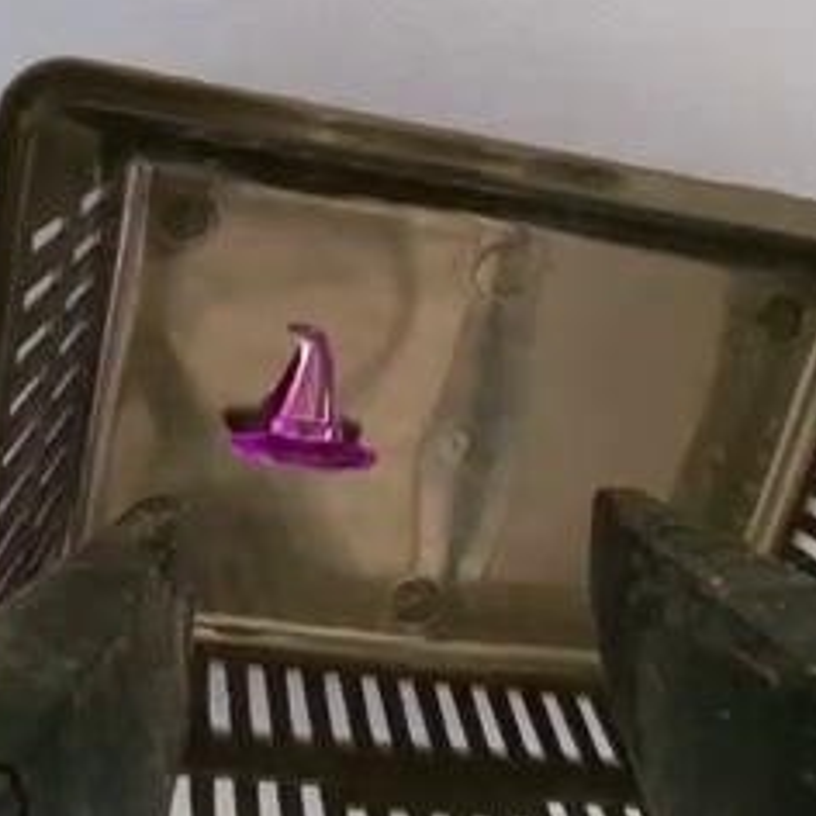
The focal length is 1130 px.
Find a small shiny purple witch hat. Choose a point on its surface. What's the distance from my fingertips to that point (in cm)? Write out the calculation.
Where the fingertips would meet: at (393, 570), depth: about 10.9 cm
Small shiny purple witch hat: at (292, 430), depth: about 18.0 cm
Ahead = object depth - fingertip depth = 18.0 - 10.9 = 7.1 cm
Right of the fingertips: about -0.9 cm
Down from the fingertips: about -1.0 cm
Distance = sqrt(ahead^2 + right^2 + down^2) = sqrt(7.1^2 + (-0.9)^2 + (-1.0)^2) = 7.2 cm
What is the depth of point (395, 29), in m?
0.170
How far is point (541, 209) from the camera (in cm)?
16.8
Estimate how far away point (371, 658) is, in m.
0.197
